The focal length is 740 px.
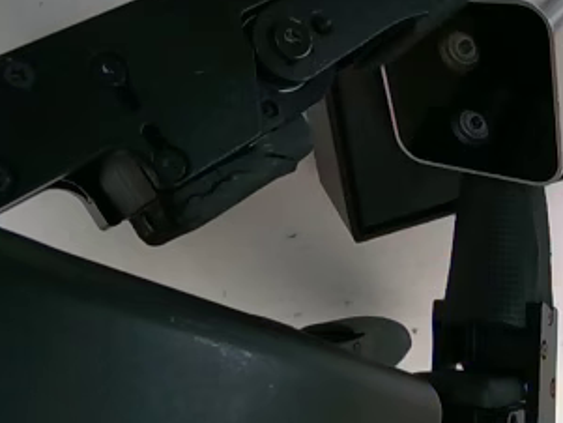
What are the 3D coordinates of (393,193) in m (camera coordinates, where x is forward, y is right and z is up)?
(0.180, 0.028, 0.004)

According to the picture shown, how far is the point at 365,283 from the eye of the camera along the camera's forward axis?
9.57 inches

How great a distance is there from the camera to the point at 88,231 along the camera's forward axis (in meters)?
0.211

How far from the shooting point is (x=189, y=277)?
0.741 feet

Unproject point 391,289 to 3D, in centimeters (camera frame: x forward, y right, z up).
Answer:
(24.6, 3.7, -2.6)

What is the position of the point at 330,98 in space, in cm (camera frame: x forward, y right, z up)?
(16.5, 1.1, 2.5)

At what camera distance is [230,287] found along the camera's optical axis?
9.10 inches

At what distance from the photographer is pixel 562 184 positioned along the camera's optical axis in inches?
9.49

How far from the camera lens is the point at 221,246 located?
0.223 metres

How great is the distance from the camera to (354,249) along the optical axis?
23.5 cm

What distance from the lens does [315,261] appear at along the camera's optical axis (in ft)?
0.767

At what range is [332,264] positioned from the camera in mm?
236
